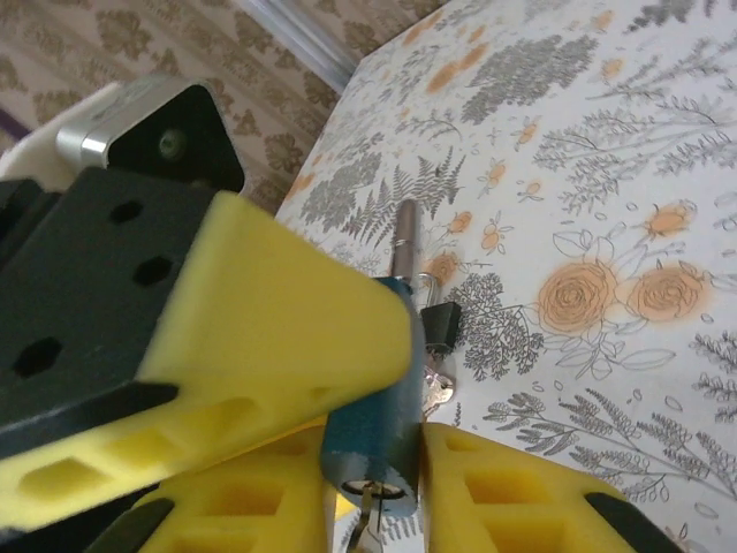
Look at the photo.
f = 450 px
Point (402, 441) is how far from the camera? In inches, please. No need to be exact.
3 in
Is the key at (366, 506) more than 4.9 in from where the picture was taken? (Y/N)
N
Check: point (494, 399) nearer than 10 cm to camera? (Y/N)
N
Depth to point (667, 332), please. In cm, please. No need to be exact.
19 cm
